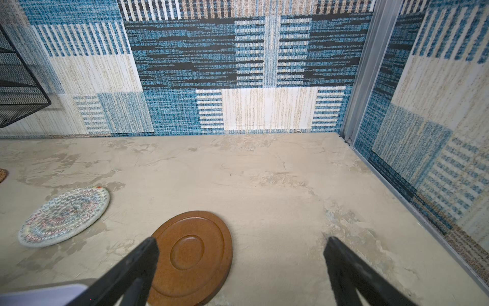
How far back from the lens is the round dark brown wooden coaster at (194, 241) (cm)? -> 22.3 cm or so.
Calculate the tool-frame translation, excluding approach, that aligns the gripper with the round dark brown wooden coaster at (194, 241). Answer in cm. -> Move the gripper 5.9 cm left and 11.1 cm down.
